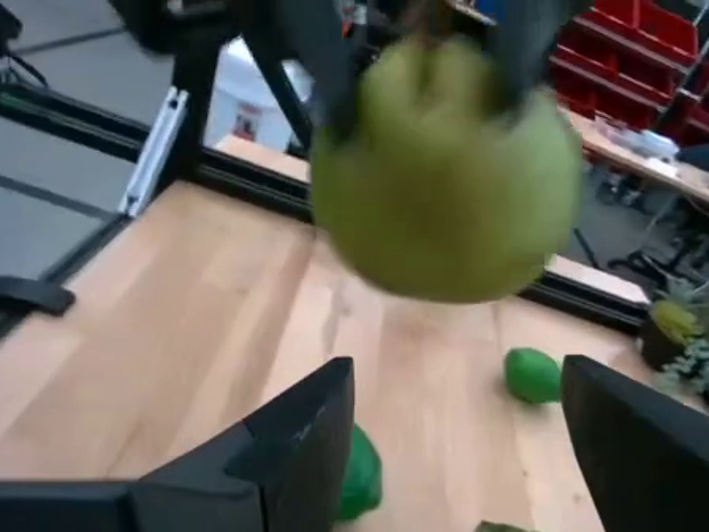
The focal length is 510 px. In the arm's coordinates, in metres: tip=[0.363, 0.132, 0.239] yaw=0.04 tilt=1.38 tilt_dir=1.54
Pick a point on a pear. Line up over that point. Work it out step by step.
Pear: pixel (443, 167)
Where the gripper would land: below the image
Gap right in the image ≈ -0.017 m
Gap up in the image ≈ 0.016 m
Image right, in the arm's axes = (cos(yaw), sin(yaw)) = (cos(0.04), sin(0.04)) = (0.999, 0.040)
Image up, in the arm's axes = (-sin(yaw), cos(yaw)) = (-0.040, 0.999)
Move = gap right · image right + gap up · image up = -0.017 · (0.999, 0.040) + 0.016 · (-0.040, 0.999) = (-0.018, 0.015) m
Goal = tip + move = (0.363, 0.132) + (-0.018, 0.015) = (0.345, 0.147) m
Length of the move = √((-0.018)² + 0.015²) = 0.023 m
Lined up before the move (within 0.02 m)? 0.023 ≥ 0.02, so no
